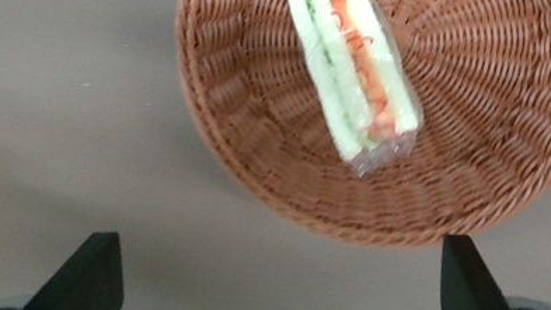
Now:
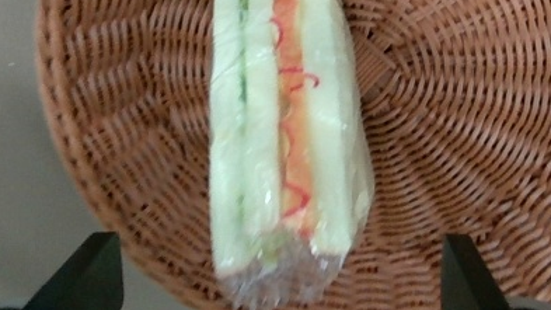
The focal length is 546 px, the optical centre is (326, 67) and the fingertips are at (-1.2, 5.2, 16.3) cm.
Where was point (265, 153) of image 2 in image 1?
[353, 85]
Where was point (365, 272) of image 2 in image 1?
[431, 184]
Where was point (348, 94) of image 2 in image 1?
[393, 42]
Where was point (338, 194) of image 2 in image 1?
[403, 96]
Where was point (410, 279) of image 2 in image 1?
[463, 179]
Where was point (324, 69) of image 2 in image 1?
[374, 32]
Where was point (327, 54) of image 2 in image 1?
[373, 23]
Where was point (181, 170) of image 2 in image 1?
[285, 144]
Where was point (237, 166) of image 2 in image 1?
[338, 99]
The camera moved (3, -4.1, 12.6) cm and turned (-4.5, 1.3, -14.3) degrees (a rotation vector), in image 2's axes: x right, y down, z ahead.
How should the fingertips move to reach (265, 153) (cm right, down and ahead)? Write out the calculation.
Same point in image 1: (353, 85)
Lens distortion: small
Without the rotation = (353, 85) rotated by (4.5, -1.3, 14.3) degrees = (341, 47)
Disparity in y = 47 - 153 = -106 px
Pixels from centre = 47 - 67 = -20 px
Depth = (focal length × move down - pixels from centre × move ahead) / disparity = (546 × (-4.1) - (-20) × 12.6) / (-106) = (-2238.6 - (-252)) / (-106) = -1986.6 / (-106) = 18.7 cm
Right of the camera = (x - centre x) × depth / focal length = (265 - 326) × 18.7 / 546 = -2.1 cm
Down from the camera = (y - centre y) × depth / focal length = (153 - 67) × 18.7 / 546 = 2.9 cm
Offset = (right, down, depth) - fingertips = (-2.1, 2.9, 18.7) - (-1.2, 5.2, 16.3) = (-0.9, -2.3, 2.4) cm
Between the fingers? no
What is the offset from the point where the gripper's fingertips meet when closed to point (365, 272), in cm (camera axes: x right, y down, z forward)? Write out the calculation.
Same point in image 1: (431, 184)
Lens distortion: small
Without the rotation = (431, 184) rotated by (4.5, -1.3, 14.3) degrees = (391, 160)
Disparity in y = 160 - 272 = -112 px
Pixels from centre = 160 - 67 = 93 px
Depth = (focal length × move down - pixels from centre × move ahead) / disparity = (546 × (-4.1) - 93 × 12.6) / (-112) = (-2238.6 - 1171.8) / (-112) = -3410.4 / (-112) = 30.4 cm
Right of the camera = (x - centre x) × depth / focal length = (365 - 326) × 30.4 / 546 = 2.2 cm
Down from the camera = (y - centre y) × depth / focal length = (272 - 67) × 30.4 / 546 = 11.4 cm
Offset = (right, down, depth) - fingertips = (2.2, 11.4, 30.4) - (-1.2, 5.2, 16.3) = (3.4, 6.2, 14.1) cm
Between the fingers? no
